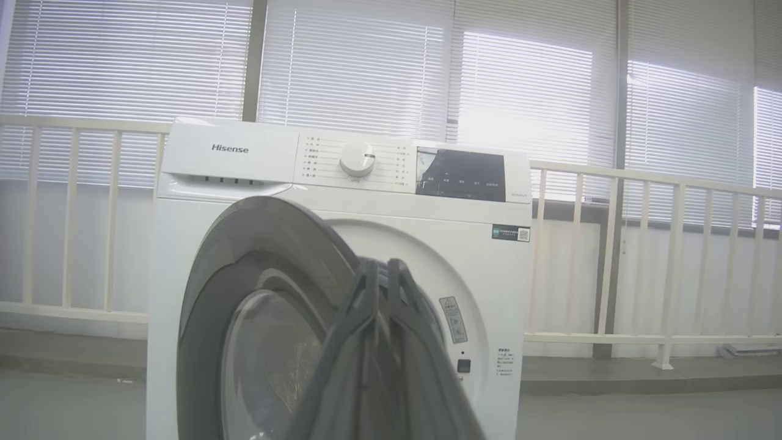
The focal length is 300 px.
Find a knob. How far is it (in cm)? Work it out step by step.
Location: (357, 159)
Opposite edges: (340, 160), (374, 160)
Size in pixels = 374 − 340 = 34 px
Real size ≈ 5.3 cm
Distance = focal length × real size ÷ size in pixels = 300 × 5.3 ÷ 34 = 46.8 cm
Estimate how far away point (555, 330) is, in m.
1.559
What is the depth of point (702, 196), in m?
1.633
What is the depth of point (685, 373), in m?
1.463
